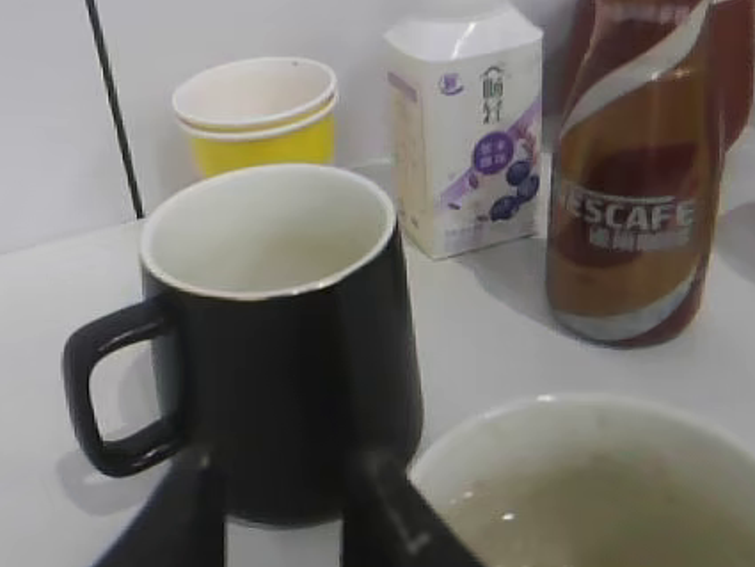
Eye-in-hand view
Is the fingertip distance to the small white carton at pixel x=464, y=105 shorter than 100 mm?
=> no
